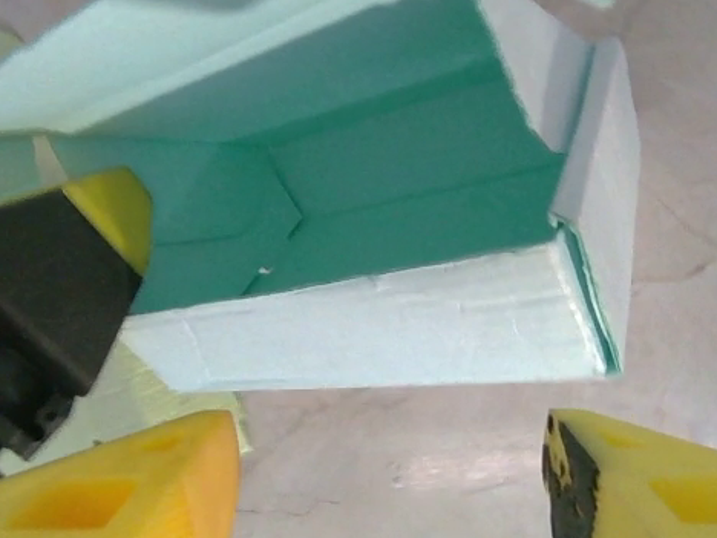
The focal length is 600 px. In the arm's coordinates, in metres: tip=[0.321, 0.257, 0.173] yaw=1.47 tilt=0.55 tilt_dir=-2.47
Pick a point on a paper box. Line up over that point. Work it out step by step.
Paper box: pixel (383, 157)
Going straight down, the gripper lands at: (471, 351)
Error right in the picture ≈ -0.062 m
Error up in the picture ≈ 0.046 m
Picture right, in the arm's axes = (cos(yaw), sin(yaw)) = (cos(1.47), sin(1.47)) = (0.101, 0.995)
Picture up, in the arm's axes = (-sin(yaw), cos(yaw)) = (-0.995, 0.101)
Move = error right · picture right + error up · picture up = -0.062 · (0.101, 0.995) + 0.046 · (-0.995, 0.101) = (-0.052, -0.057) m
New position = tip + move = (0.321, 0.257) + (-0.052, -0.057) = (0.269, 0.200) m
Distance to move = √((-0.052)² + (-0.057)²) = 0.077 m
Lined up to begin with (within 0.02 m)? 0.077 ≥ 0.02, so no
